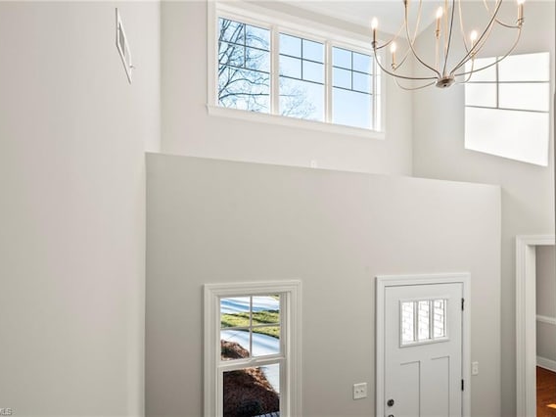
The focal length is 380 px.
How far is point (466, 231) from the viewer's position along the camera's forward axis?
145 inches

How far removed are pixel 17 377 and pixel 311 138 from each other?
4.11 meters

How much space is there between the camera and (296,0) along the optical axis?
14.2 ft

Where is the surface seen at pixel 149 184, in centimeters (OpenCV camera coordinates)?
(-85, -16, 255)

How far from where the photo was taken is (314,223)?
9.91 ft

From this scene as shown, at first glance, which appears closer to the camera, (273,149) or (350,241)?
(350,241)

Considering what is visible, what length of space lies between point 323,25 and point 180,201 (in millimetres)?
3093

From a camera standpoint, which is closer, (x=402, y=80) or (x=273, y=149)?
(x=273, y=149)

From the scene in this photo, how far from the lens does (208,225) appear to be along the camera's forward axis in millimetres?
2688

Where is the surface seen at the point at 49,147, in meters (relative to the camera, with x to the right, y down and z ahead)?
(-0.40, -0.11, 0.68)

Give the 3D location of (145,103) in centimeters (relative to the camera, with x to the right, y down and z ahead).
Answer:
(-77, -61, 223)

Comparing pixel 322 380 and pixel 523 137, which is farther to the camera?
pixel 523 137

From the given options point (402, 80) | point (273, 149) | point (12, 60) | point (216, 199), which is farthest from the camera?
point (402, 80)

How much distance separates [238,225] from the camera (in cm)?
278

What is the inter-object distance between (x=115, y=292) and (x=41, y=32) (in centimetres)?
85

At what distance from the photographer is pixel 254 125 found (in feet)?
13.7

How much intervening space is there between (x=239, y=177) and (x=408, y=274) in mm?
1765

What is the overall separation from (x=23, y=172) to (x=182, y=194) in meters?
2.08

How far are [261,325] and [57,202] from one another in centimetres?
246

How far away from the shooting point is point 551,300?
566 centimetres

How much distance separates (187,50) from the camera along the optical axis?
3879mm

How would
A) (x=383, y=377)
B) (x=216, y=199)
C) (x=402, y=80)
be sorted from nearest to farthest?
(x=216, y=199), (x=383, y=377), (x=402, y=80)

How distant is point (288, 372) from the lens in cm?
290
